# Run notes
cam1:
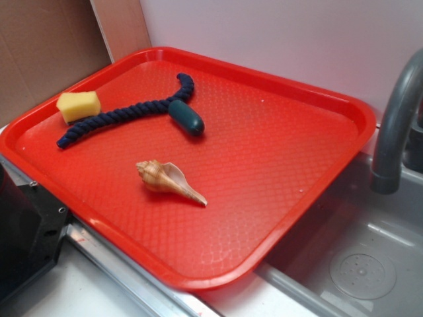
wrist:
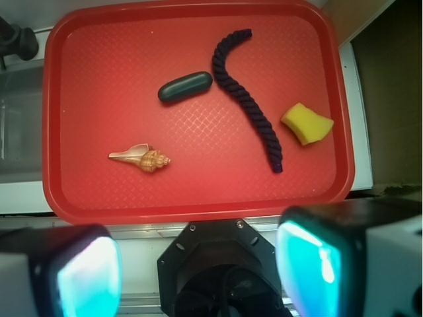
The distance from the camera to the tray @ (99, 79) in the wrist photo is 11.9 inches.
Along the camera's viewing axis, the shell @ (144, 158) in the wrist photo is 11.2 inches out.
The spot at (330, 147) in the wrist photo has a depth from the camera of 12.0 inches.
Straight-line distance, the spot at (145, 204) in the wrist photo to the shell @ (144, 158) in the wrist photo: 2.4 inches.
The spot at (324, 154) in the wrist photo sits 11.9 inches from the camera.
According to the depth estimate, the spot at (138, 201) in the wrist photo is 11.5 inches from the camera.
